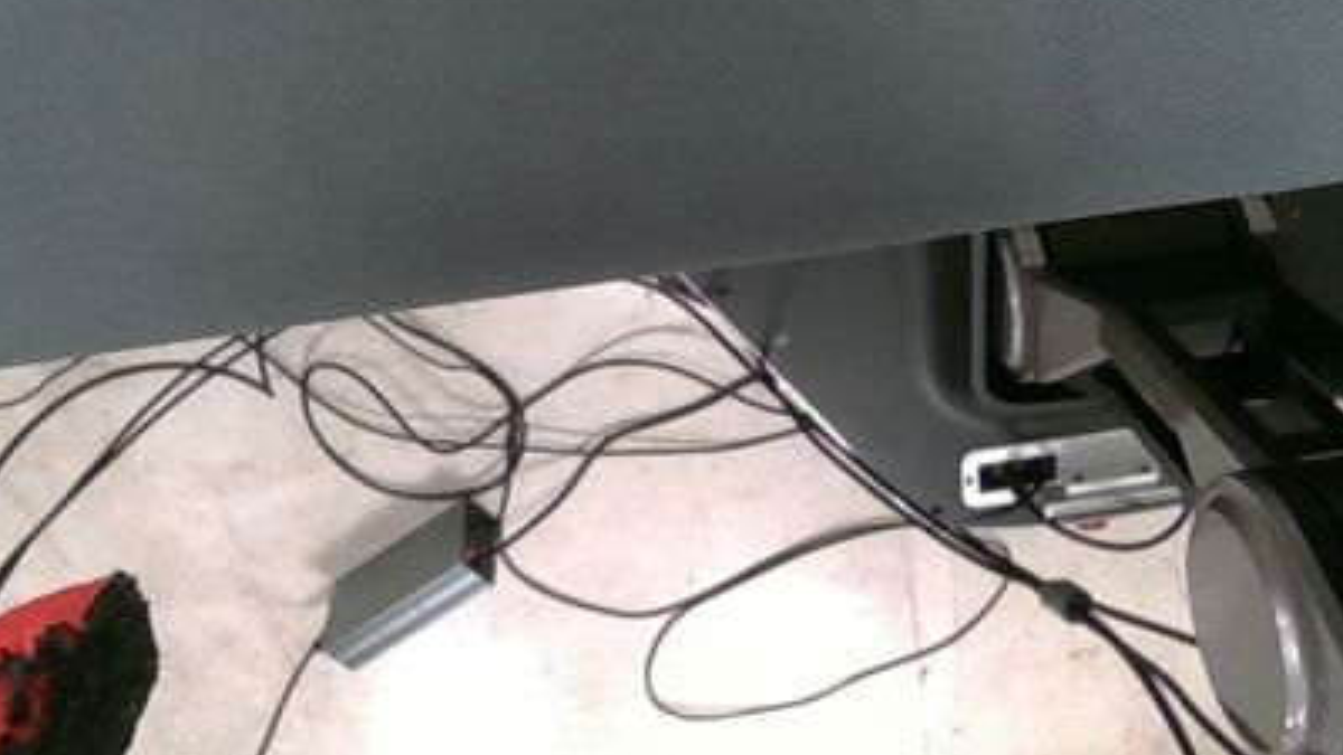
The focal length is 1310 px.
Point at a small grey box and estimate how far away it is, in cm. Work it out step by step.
Position in the image: (438, 562)
Edge pixels: (321, 638), (494, 529)
Apparent size = sqrt((494 - 321)**2 + (638 - 529)**2) = 204 px
Physical size ~ 22.4 cm
Depth = focal length * physical size / apparent size = 1310 * 22.4 / 204 = 143.8 cm
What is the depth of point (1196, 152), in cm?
18.8
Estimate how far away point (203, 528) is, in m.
1.387
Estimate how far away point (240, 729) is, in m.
1.588
